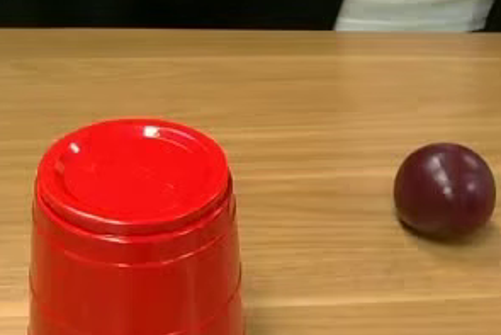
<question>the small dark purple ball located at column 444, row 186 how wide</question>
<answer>Approx. 5 centimetres</answer>
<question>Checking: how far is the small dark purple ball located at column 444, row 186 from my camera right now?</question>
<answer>Approx. 34 centimetres</answer>
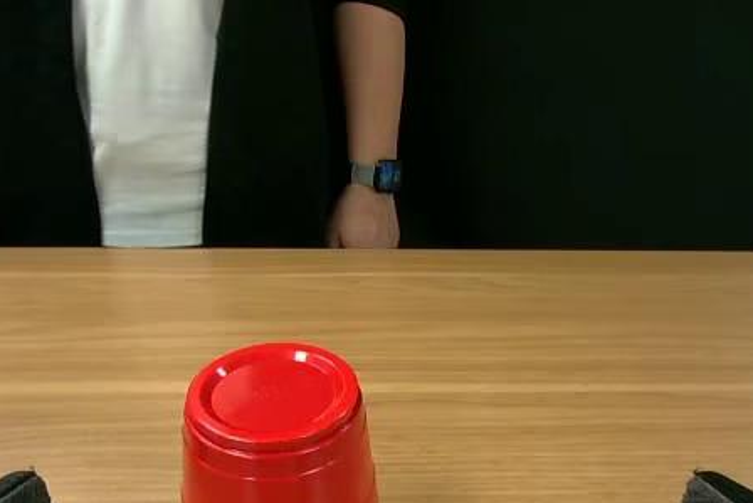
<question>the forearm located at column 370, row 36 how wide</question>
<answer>Approx. 6 centimetres</answer>
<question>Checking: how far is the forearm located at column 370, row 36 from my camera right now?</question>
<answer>Approx. 66 centimetres</answer>
